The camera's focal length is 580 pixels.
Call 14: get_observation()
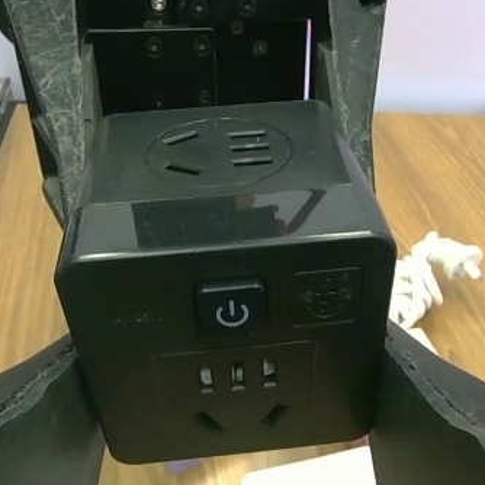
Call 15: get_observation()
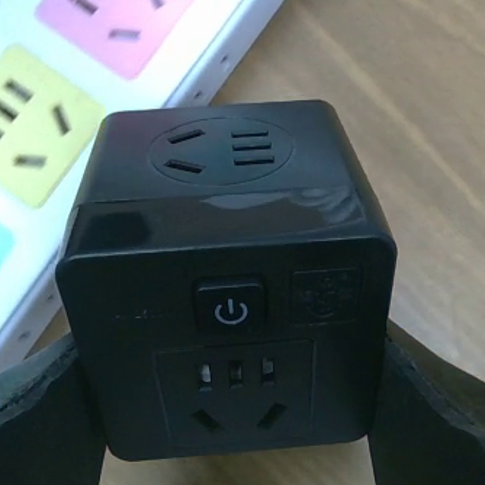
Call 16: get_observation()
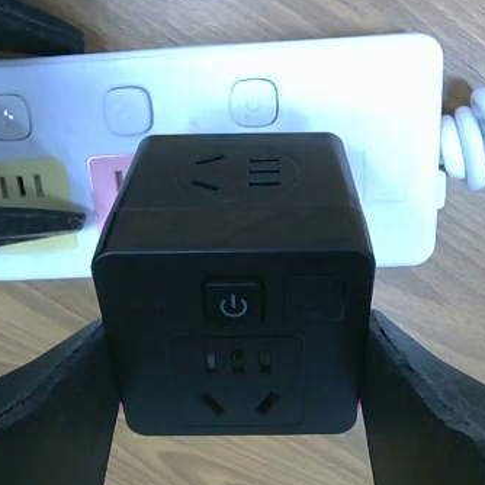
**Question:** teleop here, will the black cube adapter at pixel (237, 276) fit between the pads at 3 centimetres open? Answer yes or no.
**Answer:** No.

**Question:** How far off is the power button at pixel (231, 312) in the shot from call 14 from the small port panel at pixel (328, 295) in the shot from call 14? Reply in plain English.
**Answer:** Just about 2 centimetres.

